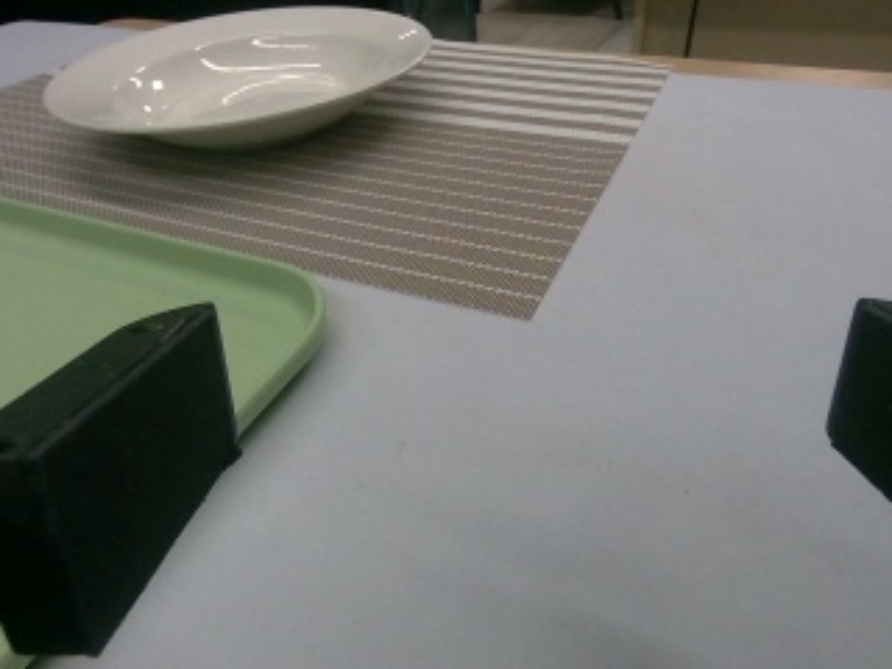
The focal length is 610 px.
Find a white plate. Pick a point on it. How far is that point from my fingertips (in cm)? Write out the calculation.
Where the fingertips would meet: at (534, 369), depth: about 11.2 cm
White plate: at (238, 79), depth: about 39.9 cm
Forward = object depth - fingertip depth = 39.9 - 11.2 = 28.7 cm
Right of the fingertips: about -17.3 cm
Down from the fingertips: about -17.5 cm
Straight-line distance = sqrt(forward^2 + right^2 + down^2) = sqrt(28.7^2 + (-17.3)^2 + (-17.5)^2) = 37.8 cm
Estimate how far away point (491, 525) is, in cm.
15.3
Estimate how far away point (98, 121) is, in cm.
29.9
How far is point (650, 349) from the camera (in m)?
0.198
